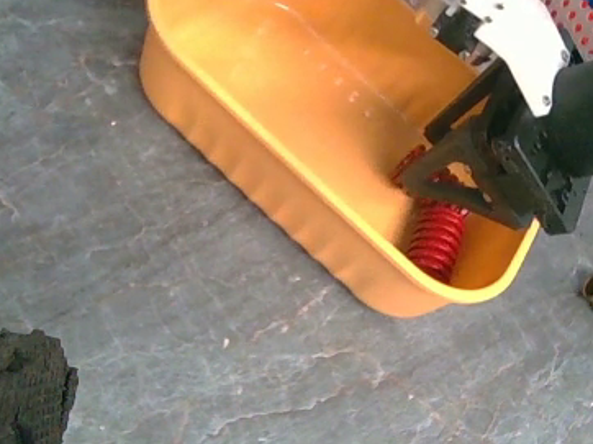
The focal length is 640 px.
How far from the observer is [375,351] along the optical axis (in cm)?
35.6

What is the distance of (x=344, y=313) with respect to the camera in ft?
1.18

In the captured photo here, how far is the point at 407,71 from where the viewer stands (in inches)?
16.80

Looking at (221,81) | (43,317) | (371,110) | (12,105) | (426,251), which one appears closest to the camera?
(43,317)

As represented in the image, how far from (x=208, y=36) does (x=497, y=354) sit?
26.6cm

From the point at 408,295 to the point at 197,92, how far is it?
0.482 feet

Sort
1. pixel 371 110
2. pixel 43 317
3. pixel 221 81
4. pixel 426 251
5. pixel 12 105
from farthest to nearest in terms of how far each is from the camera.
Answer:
1. pixel 371 110
2. pixel 221 81
3. pixel 426 251
4. pixel 12 105
5. pixel 43 317

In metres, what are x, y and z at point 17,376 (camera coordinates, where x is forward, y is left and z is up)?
(0.092, 0.037, -0.020)

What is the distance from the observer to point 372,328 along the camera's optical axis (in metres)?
0.36

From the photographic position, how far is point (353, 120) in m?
0.42

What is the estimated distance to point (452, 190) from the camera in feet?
1.19

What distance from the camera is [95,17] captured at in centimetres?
37.8

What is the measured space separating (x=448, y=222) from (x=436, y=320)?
0.195 ft

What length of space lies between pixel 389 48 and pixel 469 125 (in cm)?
12.9

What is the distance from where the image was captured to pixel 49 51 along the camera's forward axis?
356 millimetres

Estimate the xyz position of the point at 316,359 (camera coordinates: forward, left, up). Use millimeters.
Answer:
(339, -11, -71)

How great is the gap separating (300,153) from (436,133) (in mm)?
87

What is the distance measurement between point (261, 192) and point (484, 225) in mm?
146

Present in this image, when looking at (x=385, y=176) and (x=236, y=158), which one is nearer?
(x=236, y=158)

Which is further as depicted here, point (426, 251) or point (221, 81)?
point (221, 81)

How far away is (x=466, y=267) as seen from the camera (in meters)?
0.37

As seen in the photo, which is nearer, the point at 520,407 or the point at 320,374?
the point at 320,374

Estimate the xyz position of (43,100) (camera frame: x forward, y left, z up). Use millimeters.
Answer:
(342, 129, 63)
